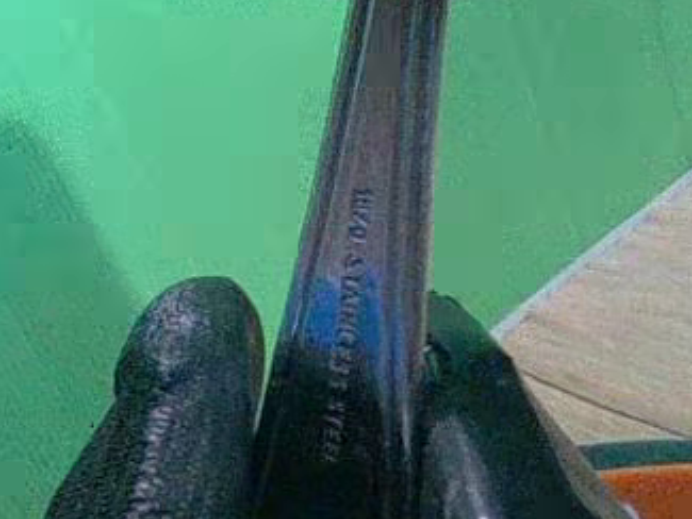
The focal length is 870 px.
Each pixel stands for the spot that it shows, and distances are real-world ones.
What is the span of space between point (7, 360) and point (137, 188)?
0.077 meters

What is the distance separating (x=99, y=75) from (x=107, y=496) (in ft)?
0.843

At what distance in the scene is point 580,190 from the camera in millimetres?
459

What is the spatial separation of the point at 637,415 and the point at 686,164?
19.6cm

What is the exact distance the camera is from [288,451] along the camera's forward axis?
0.077m

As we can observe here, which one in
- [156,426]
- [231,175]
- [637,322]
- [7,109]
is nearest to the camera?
[156,426]

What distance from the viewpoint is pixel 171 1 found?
0.306 metres

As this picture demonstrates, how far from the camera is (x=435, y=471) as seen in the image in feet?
0.223

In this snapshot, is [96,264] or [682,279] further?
[682,279]

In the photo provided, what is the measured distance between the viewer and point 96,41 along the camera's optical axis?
0.293m

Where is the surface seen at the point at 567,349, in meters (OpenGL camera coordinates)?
(0.102, -0.042, -0.417)

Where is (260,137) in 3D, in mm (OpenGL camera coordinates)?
(-34, 48, -337)

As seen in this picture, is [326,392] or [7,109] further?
[7,109]

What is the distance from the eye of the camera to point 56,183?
0.960ft

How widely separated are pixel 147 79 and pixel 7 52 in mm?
51

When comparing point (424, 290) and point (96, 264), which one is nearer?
point (424, 290)

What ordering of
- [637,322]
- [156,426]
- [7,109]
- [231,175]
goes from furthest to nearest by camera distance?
[637,322] → [231,175] → [7,109] → [156,426]

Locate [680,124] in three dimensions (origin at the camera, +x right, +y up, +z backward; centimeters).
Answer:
(18.0, 7.4, -49.4)

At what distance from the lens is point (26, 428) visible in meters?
0.299

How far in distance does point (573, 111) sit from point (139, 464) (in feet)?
1.342

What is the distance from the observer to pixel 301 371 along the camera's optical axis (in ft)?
0.257

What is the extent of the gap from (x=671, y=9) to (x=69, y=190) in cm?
33.2

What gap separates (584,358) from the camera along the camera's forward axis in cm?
40.9
